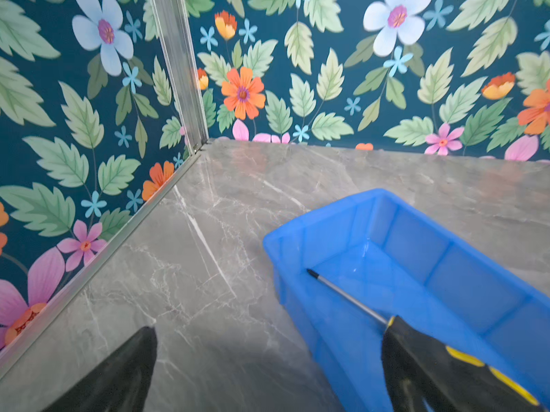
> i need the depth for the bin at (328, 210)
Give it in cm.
around 20.2 centimetres
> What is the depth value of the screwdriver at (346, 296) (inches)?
around 7.9 inches
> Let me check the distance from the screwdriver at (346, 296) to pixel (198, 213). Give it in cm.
around 20.0 centimetres
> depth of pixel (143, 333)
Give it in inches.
around 3.3 inches
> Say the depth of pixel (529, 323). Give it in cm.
around 14.5 centimetres
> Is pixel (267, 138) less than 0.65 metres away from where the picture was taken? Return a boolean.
true
